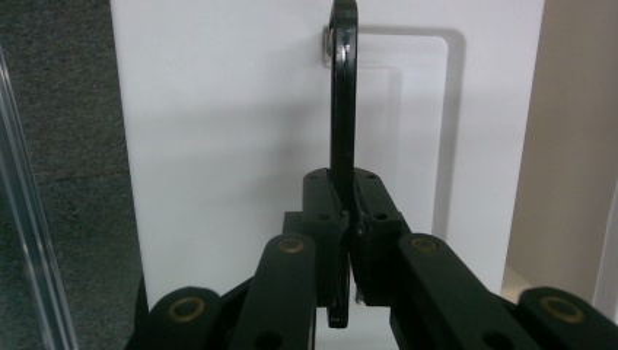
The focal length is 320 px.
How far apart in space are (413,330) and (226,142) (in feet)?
0.565

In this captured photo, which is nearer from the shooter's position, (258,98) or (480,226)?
(258,98)

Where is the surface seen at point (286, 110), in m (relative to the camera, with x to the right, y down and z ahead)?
(-0.015, -0.043, 0.208)

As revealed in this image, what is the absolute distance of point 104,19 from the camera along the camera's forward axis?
2.606 feet

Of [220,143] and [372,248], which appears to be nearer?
[372,248]

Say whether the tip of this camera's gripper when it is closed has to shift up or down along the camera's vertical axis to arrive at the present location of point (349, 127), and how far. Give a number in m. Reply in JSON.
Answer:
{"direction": "up", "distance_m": 0.022}

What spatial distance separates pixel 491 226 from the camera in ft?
0.776

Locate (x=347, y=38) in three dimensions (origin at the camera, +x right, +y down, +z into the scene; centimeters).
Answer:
(1.1, -3.8, 8.8)

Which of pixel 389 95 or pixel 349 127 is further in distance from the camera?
pixel 389 95

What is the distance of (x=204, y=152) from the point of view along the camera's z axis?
0.212 m

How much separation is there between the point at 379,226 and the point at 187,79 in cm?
17.1

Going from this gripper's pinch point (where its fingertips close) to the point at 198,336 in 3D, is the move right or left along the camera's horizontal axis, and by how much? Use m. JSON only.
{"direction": "left", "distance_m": 0.027}

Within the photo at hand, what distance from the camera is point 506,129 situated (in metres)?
0.221

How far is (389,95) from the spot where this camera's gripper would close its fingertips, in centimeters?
12.4

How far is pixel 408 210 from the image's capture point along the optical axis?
0.750 feet

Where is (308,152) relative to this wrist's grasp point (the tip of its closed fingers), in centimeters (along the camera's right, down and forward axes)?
(-1.0, -2.3, 10.1)

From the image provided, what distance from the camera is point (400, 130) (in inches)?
8.53

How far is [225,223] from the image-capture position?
22.4 centimetres

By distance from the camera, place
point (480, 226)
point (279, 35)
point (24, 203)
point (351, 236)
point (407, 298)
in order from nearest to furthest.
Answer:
point (407, 298) → point (351, 236) → point (279, 35) → point (480, 226) → point (24, 203)

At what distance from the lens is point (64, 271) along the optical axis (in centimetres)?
93.5

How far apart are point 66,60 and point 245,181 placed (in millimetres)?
881

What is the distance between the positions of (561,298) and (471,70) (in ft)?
0.617

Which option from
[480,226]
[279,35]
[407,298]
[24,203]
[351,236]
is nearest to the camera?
[407,298]

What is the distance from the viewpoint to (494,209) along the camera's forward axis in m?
0.234

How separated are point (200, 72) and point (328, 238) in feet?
0.535

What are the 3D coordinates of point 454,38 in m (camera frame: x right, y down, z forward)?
(0.095, -0.090, 0.206)

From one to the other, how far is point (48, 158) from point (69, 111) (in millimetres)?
145
